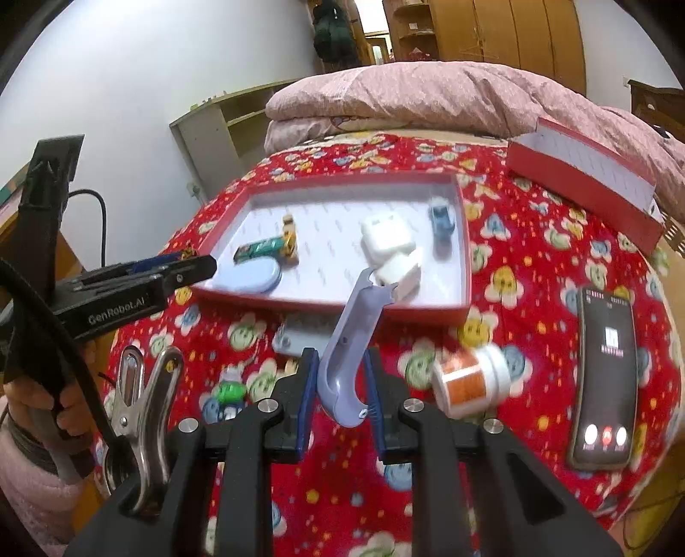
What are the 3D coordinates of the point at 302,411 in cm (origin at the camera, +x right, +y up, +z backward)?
(-1.3, -4.1, -8.0)

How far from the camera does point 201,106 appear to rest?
3.175 ft

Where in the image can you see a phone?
[606, 369]

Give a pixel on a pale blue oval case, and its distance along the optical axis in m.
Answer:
[253,274], 0.254 m

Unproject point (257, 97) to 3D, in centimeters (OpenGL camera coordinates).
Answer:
(-56.5, 125.1, -134.1)

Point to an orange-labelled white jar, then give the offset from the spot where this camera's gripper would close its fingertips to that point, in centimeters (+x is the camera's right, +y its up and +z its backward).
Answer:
(471, 379), offset (7.2, -1.6, -0.2)

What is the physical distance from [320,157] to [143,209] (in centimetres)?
119.3

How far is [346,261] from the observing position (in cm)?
25.3

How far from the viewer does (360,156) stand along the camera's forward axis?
45.6 cm

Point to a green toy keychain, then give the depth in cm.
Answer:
(229, 392), 18.2 cm

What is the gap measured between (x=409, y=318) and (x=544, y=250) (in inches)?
6.52

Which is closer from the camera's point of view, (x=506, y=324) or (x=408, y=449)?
(x=408, y=449)

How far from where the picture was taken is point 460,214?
0.236m

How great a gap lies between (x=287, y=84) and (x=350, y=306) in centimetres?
201.4

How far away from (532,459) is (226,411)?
20.2 cm

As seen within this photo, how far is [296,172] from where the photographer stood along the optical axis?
1.508 feet

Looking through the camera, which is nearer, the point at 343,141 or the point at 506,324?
the point at 506,324

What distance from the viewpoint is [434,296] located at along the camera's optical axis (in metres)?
0.209

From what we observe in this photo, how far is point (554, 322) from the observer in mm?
165

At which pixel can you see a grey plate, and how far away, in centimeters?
(300, 336), 20.4 centimeters

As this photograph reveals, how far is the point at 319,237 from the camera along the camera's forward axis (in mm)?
283

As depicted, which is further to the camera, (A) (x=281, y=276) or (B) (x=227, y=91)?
(B) (x=227, y=91)
